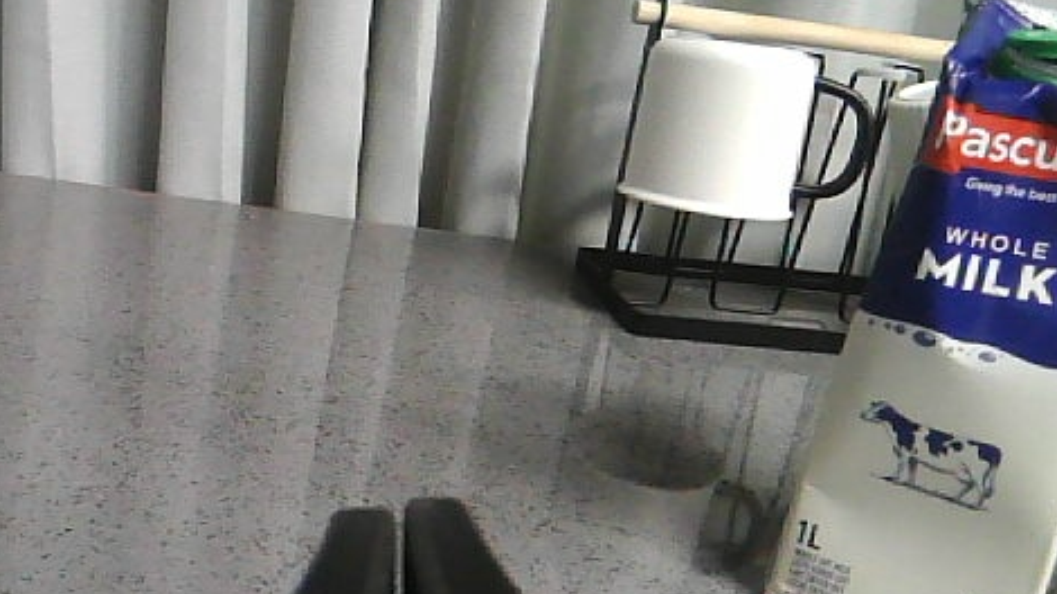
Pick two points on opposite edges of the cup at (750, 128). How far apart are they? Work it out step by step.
Physical span ≈ 9.0 cm
Endpoints: (734, 220), (766, 47)
Apparent span = √((766 - 734)² + (220 - 47)²) = 176 px
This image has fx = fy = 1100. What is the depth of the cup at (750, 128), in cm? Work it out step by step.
Depth = focal length · physical span / apparent span = 1100 · 9.0 / 176 = 56.2 cm
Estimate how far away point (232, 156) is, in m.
0.77
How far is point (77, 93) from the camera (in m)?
0.75
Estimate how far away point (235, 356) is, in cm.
51.2
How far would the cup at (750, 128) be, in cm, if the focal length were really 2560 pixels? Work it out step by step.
Depth = focal length · physical span / apparent span = 2560 · 9.0 / 176 = 130.9 cm
